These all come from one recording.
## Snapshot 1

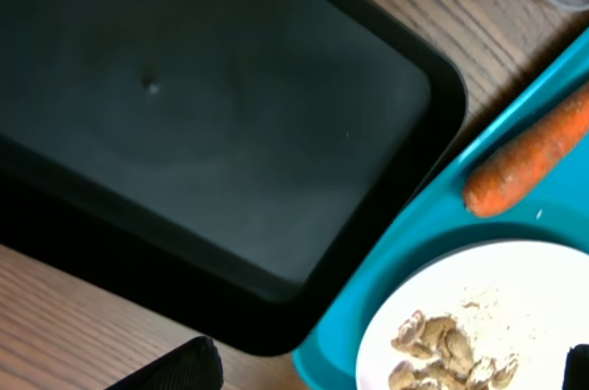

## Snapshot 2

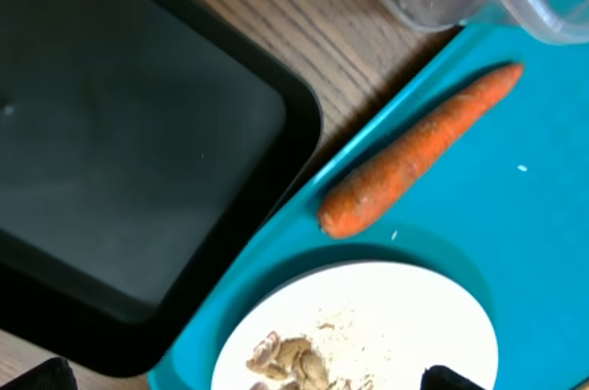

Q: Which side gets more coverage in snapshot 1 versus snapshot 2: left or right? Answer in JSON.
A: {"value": "left"}
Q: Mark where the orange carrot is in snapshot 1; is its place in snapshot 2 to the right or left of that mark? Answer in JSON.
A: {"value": "left"}
